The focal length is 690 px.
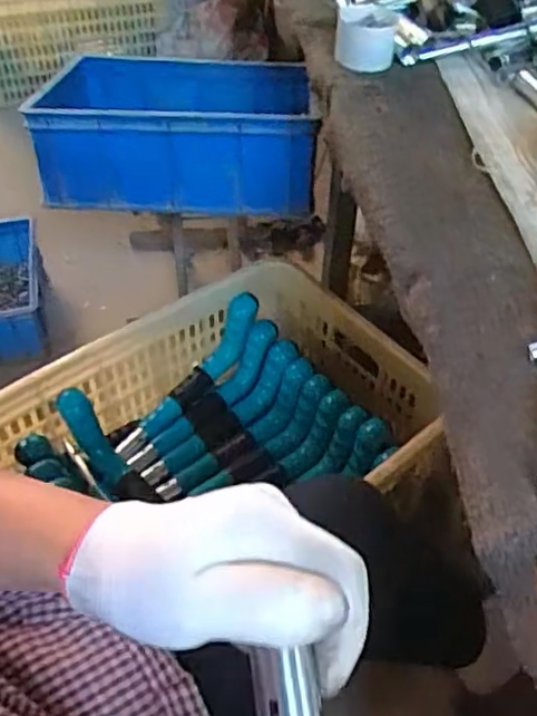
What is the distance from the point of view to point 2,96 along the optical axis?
165.3 cm

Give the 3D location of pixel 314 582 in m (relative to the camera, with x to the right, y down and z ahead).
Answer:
(0.017, 0.083, 0.262)

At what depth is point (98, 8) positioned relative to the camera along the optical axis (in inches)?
60.62

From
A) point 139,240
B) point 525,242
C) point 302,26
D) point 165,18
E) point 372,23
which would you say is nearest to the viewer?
point 525,242

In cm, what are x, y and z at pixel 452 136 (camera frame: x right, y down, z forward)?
(18.1, -21.8, 66.9)

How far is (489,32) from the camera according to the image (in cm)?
74.9

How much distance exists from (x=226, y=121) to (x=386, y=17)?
234mm

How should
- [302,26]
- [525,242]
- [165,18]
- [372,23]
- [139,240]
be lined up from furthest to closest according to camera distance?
[165,18] → [139,240] → [302,26] → [372,23] → [525,242]

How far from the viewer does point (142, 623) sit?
0.277 m

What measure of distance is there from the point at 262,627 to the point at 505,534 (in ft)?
0.611

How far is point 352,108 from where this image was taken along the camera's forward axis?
0.675 meters

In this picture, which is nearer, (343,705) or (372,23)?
(372,23)

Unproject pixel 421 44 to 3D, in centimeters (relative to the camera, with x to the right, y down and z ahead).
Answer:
(17.0, -34.9, 75.0)

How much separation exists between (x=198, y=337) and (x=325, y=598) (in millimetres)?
744

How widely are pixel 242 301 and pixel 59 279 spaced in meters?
0.630

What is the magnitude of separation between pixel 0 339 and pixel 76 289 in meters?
0.315

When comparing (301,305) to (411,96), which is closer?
(411,96)

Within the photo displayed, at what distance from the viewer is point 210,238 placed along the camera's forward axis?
138.8 centimetres

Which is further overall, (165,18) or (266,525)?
(165,18)

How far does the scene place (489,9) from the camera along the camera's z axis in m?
0.765

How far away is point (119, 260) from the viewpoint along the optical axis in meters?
1.410

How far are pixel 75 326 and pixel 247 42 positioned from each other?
33.52 inches

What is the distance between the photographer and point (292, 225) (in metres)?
1.367
